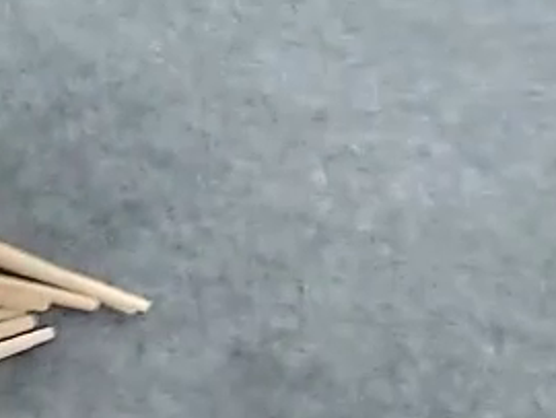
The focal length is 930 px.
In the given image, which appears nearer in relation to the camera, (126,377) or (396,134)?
(126,377)

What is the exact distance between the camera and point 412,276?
1.196ft

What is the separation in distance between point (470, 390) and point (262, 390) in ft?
0.247

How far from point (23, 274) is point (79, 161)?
56 millimetres

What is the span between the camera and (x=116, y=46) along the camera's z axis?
392 millimetres

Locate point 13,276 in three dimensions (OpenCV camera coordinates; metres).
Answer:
(-0.092, 0.023, 0.319)

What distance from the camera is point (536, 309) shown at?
370 mm

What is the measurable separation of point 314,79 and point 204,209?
0.086m

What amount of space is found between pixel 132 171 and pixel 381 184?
0.100 m

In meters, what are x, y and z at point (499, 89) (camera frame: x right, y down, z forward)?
(0.093, -0.050, 0.432)

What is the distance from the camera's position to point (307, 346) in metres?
0.335

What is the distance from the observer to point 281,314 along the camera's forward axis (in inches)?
13.41

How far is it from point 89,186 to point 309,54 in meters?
0.121

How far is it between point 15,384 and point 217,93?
0.505ft

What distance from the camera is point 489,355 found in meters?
0.353

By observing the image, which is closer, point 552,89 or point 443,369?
point 443,369

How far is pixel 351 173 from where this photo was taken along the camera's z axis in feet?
1.266

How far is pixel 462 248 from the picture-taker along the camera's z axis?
378mm

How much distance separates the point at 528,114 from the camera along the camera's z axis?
42.8cm

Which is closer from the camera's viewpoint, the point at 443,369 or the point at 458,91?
the point at 443,369

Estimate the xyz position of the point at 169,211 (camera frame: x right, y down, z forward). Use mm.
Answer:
(-40, 0, 353)
